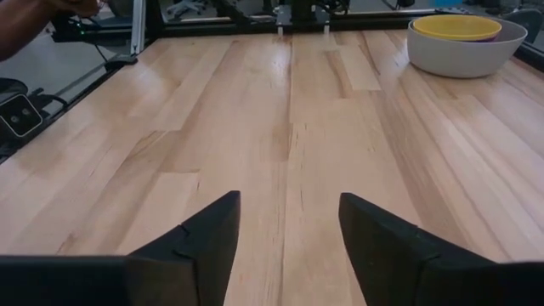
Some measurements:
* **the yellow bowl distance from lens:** 18 in
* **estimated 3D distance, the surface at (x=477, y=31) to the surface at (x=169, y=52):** 22 in
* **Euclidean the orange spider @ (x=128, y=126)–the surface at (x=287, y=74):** not in frame
